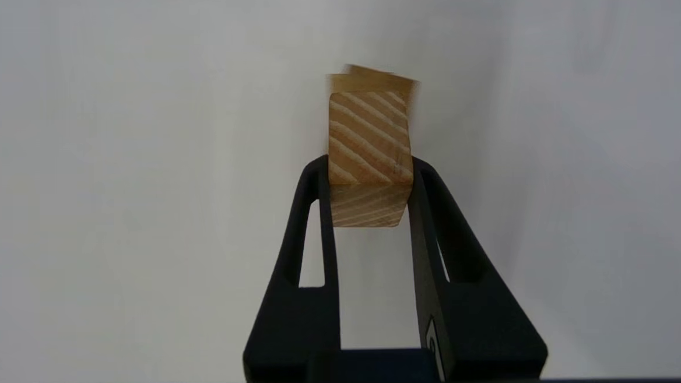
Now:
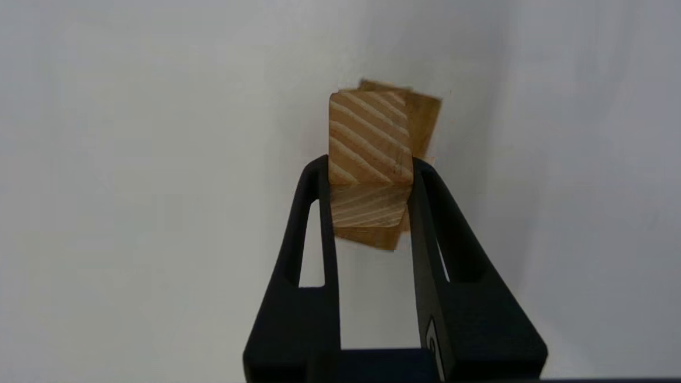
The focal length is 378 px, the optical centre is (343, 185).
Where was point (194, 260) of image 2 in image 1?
[193, 224]
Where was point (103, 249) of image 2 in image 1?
[111, 215]
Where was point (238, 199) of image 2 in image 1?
[232, 168]
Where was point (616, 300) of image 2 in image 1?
[565, 257]
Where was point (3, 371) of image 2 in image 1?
[21, 328]
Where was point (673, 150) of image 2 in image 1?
[609, 123]
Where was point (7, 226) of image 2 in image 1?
[24, 194]
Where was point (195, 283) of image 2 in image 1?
[193, 245]
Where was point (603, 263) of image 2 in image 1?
[553, 224]
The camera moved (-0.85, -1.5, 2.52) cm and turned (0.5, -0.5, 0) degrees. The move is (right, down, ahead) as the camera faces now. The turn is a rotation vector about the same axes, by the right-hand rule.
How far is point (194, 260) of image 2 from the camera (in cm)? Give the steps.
Match in image 1: (193, 224)
Lens distortion: small
With the camera's turn undone = (193, 224) rotated by (-0.5, 0.5, 0) degrees = (197, 227)
Parallax in y = 227 - 260 = -33 px
Pixels from centre = 227 - 185 = 42 px
Depth = (focal length * move down - pixels from centre * move ahead) / parallax = (378 * (-1.5) - 42 * 2.52) / (-33) = (-567 - 105.84) / (-33) = -672.84 / (-33) = 20.4 cm
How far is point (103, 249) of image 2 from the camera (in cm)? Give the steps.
Match in image 1: (111, 215)
Lens distortion: small
With the camera's turn undone = (111, 215) rotated by (-0.5, 0.5, 0) degrees = (115, 218)
Parallax in y = 218 - 249 = -31 px
Pixels from centre = 218 - 185 = 33 px
Depth = (focal length * move down - pixels from centre * move ahead) / parallax = (378 * (-1.5) - 33 * 2.52) / (-31) = (-567 - 83.16) / (-31) = -650.16 / (-31) = 21.0 cm
